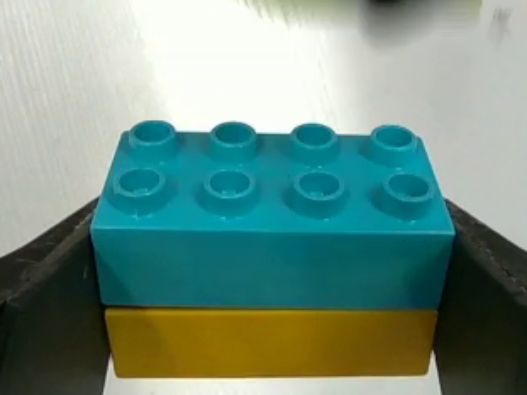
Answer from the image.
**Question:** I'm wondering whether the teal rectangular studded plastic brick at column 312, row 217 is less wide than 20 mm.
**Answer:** No.

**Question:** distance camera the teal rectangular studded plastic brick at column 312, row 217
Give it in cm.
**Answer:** 11.7

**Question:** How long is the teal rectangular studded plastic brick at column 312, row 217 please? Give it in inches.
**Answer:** 2.5

